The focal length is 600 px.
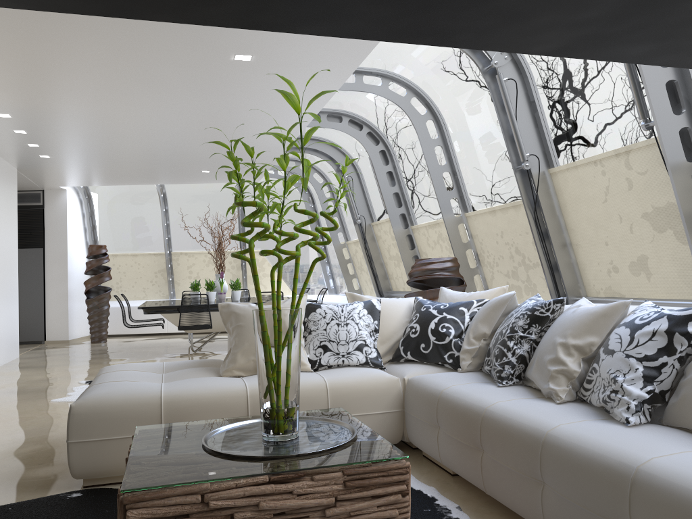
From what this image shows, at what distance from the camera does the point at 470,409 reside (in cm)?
281

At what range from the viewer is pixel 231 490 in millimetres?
1930

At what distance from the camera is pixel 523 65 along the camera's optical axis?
16.2 ft

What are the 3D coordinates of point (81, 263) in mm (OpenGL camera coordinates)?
(-5272, -88, -11943)

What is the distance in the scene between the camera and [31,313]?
11240mm

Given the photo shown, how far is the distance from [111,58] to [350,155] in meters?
4.86

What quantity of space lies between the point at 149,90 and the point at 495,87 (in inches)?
126

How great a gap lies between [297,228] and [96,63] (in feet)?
11.3

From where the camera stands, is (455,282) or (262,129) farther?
(262,129)

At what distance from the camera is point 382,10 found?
24 cm

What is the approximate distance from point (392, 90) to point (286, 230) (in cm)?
627

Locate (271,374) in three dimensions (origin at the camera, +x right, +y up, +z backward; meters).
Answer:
(-0.29, -0.45, -2.35)

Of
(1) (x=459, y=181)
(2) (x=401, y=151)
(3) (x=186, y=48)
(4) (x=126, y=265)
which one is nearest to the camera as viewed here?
(3) (x=186, y=48)

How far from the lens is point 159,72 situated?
523 cm

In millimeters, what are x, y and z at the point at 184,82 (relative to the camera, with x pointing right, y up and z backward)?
(-1479, 1628, -5499)

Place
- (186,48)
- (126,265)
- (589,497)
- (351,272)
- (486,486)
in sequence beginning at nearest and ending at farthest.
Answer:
(589,497) < (486,486) < (186,48) < (351,272) < (126,265)

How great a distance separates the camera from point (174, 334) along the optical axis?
12.4 meters

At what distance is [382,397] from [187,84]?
359 cm

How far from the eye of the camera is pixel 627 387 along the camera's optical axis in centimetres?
225

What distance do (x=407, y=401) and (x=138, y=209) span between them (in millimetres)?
10160

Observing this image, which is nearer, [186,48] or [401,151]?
[186,48]

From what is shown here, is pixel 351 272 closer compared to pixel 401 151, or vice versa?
pixel 401 151

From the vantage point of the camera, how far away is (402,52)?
19.1ft
